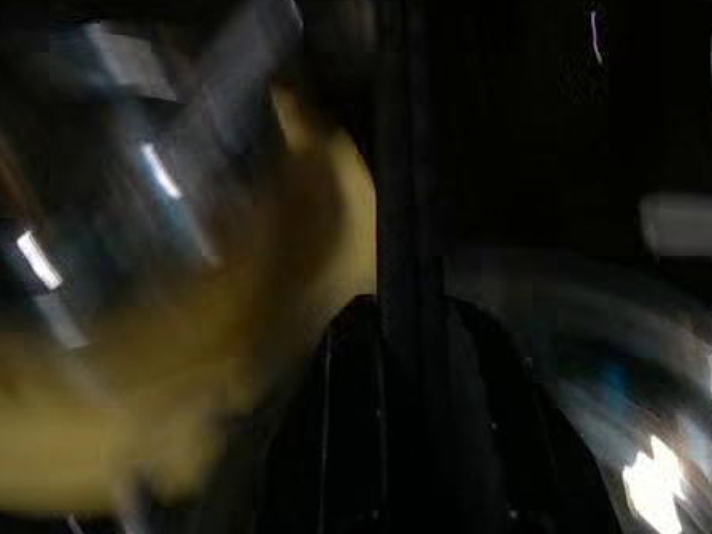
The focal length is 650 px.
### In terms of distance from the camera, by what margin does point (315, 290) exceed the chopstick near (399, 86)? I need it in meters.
0.097

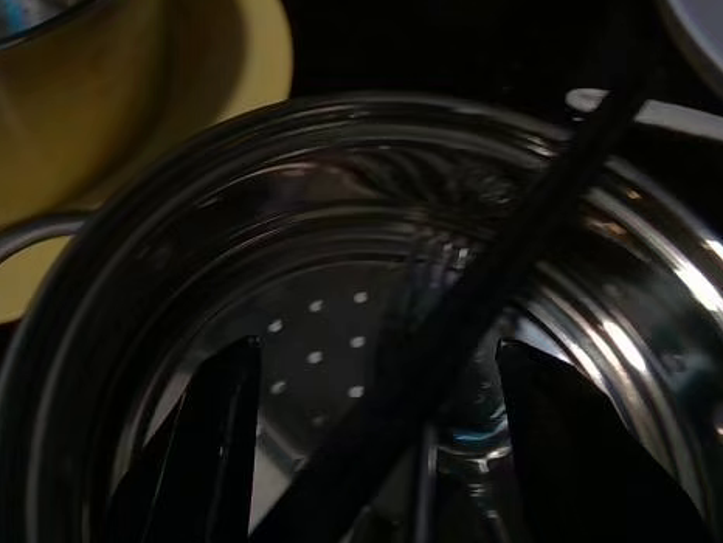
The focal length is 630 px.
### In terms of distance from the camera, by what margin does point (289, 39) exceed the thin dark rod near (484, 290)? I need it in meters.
0.109

